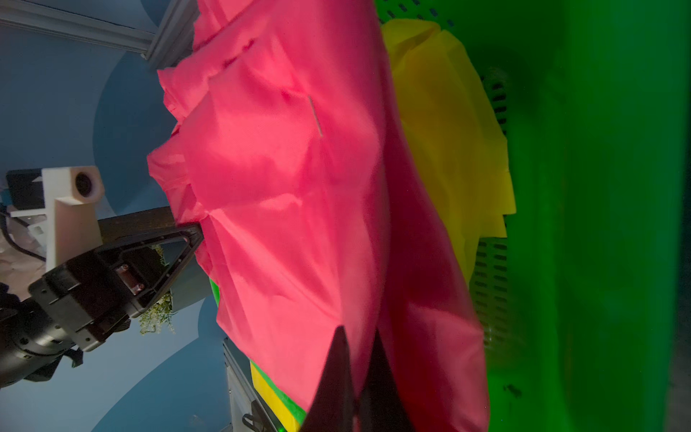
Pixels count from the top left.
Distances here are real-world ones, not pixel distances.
how far away is point <107, 301> from point <86, 400>
Answer in a sentence. distance from point <86, 400> to point <107, 301> is roughly 60.1 cm
how far away is point <75, 69> from point <284, 53>
Answer in a sentence. distance from point <284, 53> to point <75, 69> is roughly 62.7 cm
how far away is point <144, 42> from point <294, 205>
Answer in a sentence. distance from point <294, 205> to point <144, 42> is roughly 59.8 cm
Say which is nearer to the lens: point <107, 301> or point <76, 411>. Answer in a sentence. Of point <107, 301> and point <76, 411>, the lower depth value goes to point <107, 301>.
What depth would a depth sensor at the camera report for point <86, 400>? Answer in a sentence. The depth of point <86, 400> is 52.6 cm.
Of point <75, 69> and point <284, 53>, is the latter farther from the camera? Write 1 for yes and 0 for no. 0
Could you check if point <294, 205> is closer to the camera than 20 cm? Write 1 for yes and 0 for no. 1
